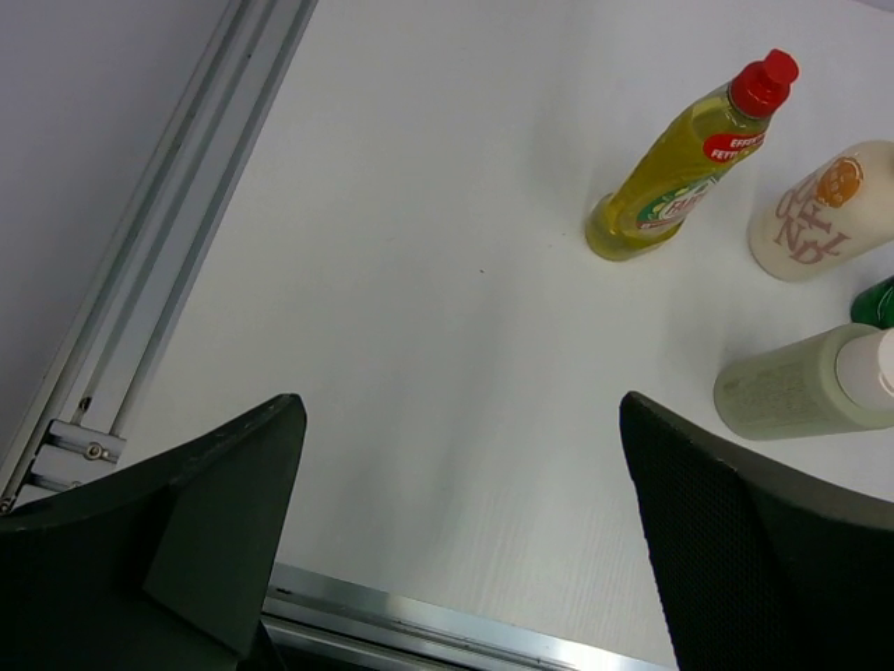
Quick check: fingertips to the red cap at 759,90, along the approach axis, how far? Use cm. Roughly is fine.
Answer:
Close to 22 cm.
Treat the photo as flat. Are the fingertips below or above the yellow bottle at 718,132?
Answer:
In the photo, the fingertips are below the yellow bottle at 718,132.
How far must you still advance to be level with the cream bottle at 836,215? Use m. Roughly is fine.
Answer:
0.25 m ahead.
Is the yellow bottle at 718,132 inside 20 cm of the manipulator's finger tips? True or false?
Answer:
False.
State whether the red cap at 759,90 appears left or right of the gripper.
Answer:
right
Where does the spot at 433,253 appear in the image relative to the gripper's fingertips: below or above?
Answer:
The spot at 433,253 appears above the gripper's fingertips in the image.
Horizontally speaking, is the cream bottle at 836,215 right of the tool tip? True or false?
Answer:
True.
